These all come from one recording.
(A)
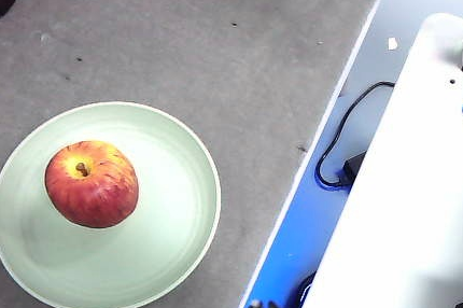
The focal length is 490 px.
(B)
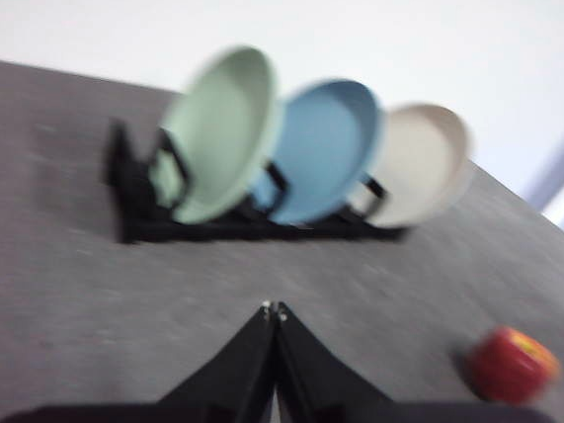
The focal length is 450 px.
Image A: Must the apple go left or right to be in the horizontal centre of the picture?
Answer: right
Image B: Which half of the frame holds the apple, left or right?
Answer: right
